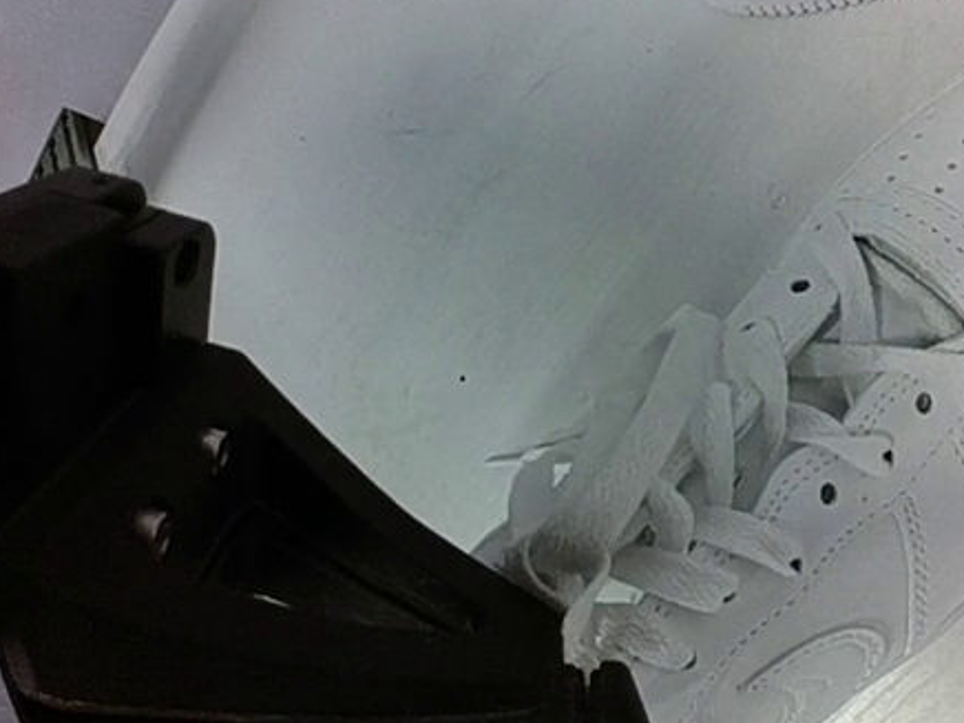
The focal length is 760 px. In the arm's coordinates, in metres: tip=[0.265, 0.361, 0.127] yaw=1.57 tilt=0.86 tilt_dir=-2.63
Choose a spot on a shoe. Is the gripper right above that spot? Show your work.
Shoe: at (772, 511)
Where the gripper would land: (695, 646)
Offset right in the image ≈ 0.011 m
Offset up in the image ≈ 0.023 m
Image right, in the arm's axes = (cos(yaw), sin(yaw)) = (cos(1.57), sin(1.57)) = (0.001, 1.000)
Image up, in the arm's axes = (-sin(yaw), cos(yaw)) = (-1.000, 0.001)
Move = offset right × image right + offset up × image up = 0.011 × (0.001, 1.000) + 0.023 × (-1.000, 0.001) = (-0.023, 0.011) m
Goal = tip + move = (0.265, 0.361) + (-0.023, 0.011) = (0.242, 0.372) m
Length of the move = √((-0.023)² + 0.011²) = 0.025 m
Lined up (within 0.02 m)? 0.025 ≥ 0.02, so no
